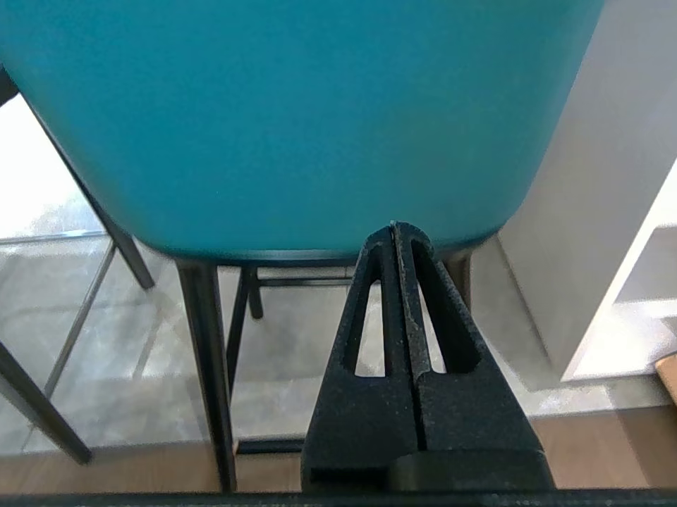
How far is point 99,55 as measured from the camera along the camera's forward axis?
0.242 meters

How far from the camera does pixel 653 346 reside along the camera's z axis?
2.617 feet

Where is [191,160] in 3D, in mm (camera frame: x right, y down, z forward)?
(-93, -60, 296)

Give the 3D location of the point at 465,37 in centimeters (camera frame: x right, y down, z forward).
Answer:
(6.6, -11.2, 23.3)

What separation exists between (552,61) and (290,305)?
34.74 inches

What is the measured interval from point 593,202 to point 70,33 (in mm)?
656

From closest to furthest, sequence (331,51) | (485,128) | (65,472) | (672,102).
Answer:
1. (331,51)
2. (485,128)
3. (672,102)
4. (65,472)

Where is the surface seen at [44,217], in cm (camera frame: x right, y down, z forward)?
(-85.1, -10.5, 135.7)

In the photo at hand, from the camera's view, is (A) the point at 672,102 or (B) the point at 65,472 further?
(B) the point at 65,472

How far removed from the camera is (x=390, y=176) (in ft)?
1.006

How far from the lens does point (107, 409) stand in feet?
2.965

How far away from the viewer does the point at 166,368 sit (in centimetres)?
96.4

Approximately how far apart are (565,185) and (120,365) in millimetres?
931

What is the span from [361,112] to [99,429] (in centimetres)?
87.1

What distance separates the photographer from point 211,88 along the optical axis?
25.3 centimetres

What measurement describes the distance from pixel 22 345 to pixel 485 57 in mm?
1141

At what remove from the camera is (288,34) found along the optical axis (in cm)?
22.7

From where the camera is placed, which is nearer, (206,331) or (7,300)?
(206,331)

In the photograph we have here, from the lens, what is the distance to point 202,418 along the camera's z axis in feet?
2.885

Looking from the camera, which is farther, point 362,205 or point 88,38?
point 362,205

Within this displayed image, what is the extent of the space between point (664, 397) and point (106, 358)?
3.724 ft

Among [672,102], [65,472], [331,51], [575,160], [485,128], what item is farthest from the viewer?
[65,472]

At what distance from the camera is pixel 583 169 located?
669 millimetres
